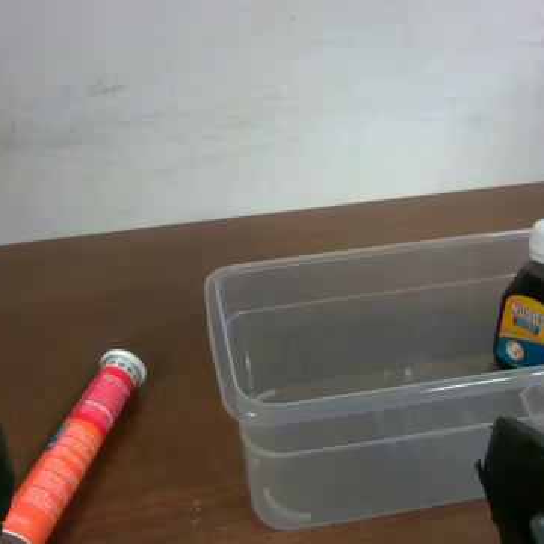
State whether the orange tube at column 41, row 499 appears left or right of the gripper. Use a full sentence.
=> Measured against the claw, the orange tube lies left.
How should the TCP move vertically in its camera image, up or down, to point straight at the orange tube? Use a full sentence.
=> As shown by the wrist cam, the gripper reaches the orange tube in aim by moving down.
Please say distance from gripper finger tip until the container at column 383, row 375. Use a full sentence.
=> Measured at the fingertips, my distance to the container at column 383, row 375 is 11.4 inches.
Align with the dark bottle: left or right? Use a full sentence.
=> Aligning the TCP with the dark bottle requires a shift to the right.
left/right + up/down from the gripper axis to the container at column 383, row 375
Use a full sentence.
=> Aligning the claw with the container at column 383, row 375 in the end effector's frame takes 3.8 inches right and 6.2 inches down.
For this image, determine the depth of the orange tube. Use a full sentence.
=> The orange tube lies at roughly 10.2 inches from the camera.
